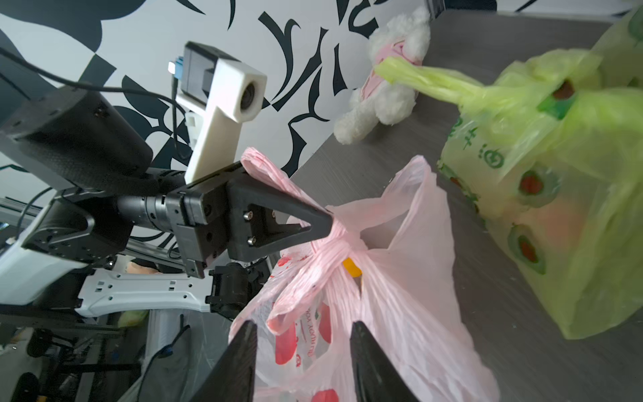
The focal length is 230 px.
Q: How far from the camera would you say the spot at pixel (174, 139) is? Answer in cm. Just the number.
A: 53.1
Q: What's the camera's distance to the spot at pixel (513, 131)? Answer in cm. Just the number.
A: 18.1
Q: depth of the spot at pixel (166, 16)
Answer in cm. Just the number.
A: 42.2
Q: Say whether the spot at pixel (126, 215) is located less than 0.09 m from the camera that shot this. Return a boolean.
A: false
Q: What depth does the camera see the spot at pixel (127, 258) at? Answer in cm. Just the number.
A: 40.9
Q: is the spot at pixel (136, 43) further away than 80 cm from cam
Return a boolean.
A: false
